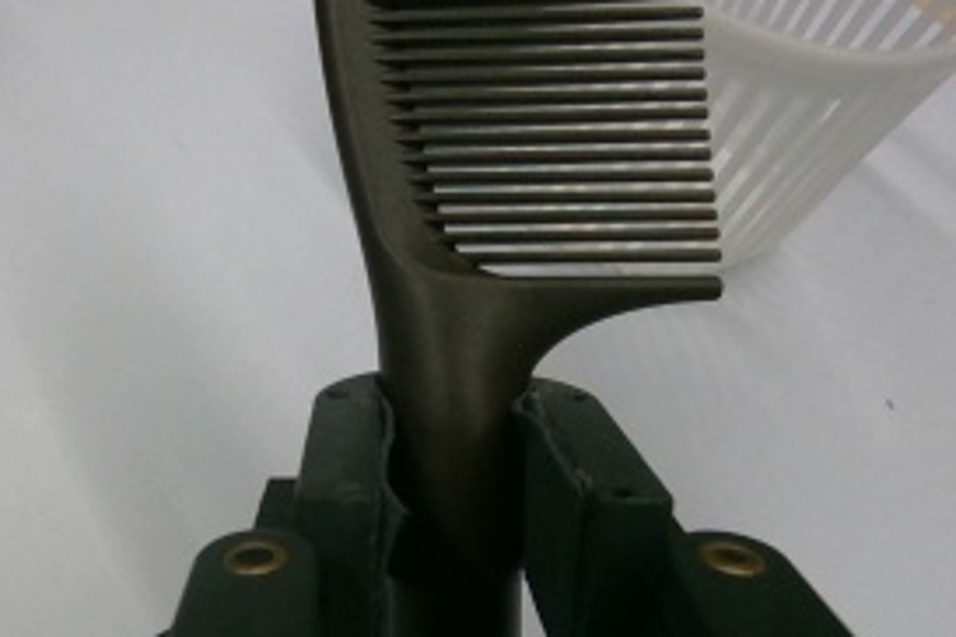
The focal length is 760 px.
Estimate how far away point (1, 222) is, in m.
0.236
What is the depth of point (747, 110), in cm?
17.3
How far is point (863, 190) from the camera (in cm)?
26.6
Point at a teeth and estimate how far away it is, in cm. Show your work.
Location: (544, 92)
Edge pixels: (396, 123), (704, 114)
Size in the image = sqrt((704 - 396)**2 + (123 - 114)**2) = 308 px
Physical size ~ 3.8 cm
Distance = focal length * physical size / size in the image = 760 * 3.8 / 308 = 9.4 cm
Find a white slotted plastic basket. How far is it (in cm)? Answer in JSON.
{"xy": [803, 71], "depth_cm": 15.9}
